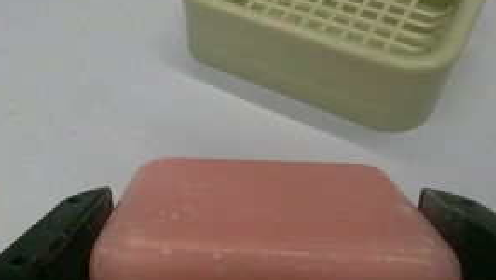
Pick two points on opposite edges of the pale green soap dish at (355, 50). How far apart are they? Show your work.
Physical span ≈ 10.9 cm
Edges: (200, 60), (455, 60)
Span in the image = 455 - 200 = 255 px
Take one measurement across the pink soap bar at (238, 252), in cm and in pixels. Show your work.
Physical span ≈ 7.0 cm
Edges: (95, 248), (456, 260)
Span in the image = √((456 - 95)² + (260 - 248)²) = 361 px
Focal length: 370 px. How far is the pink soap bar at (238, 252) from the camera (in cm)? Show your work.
Distance = focal length · physical span / span in the image = 370 · 7.0 / 361 = 7.2 cm
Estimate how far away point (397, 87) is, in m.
0.139
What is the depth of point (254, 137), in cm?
16.1
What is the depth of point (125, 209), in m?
0.081
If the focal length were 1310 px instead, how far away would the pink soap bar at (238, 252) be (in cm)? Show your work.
Distance = focal length · physical span / span in the image = 1310 · 7.0 / 361 = 25.4 cm
